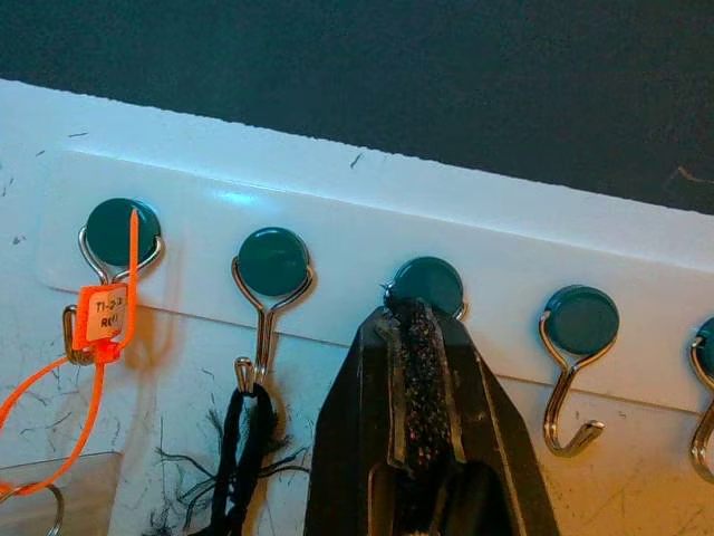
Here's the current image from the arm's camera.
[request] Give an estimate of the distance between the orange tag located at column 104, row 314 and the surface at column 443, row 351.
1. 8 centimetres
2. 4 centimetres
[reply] 1. 8 centimetres
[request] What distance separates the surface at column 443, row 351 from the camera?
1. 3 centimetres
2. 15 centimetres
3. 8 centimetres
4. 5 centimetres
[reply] 3. 8 centimetres
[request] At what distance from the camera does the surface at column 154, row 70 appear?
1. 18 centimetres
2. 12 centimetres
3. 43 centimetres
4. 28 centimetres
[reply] 2. 12 centimetres
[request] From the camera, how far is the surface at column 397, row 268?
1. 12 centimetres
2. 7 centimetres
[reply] 1. 12 centimetres
